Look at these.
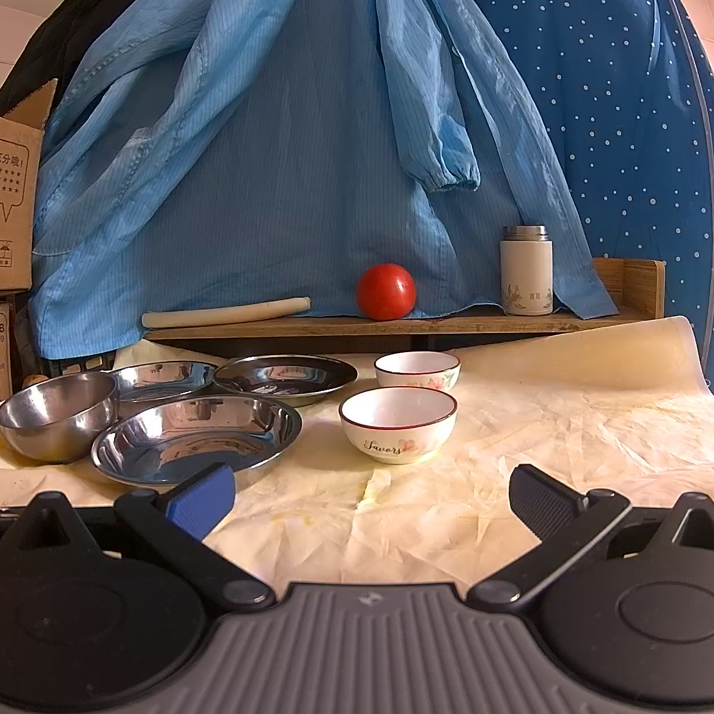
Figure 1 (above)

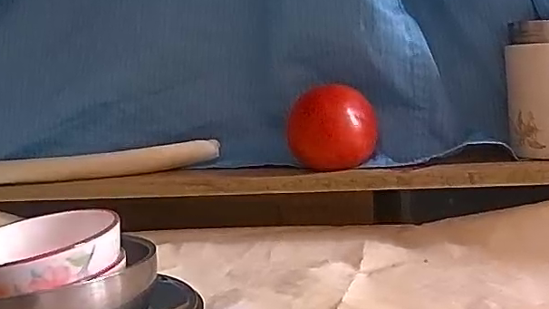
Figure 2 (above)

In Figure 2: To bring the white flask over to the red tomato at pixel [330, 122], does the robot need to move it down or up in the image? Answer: Down.
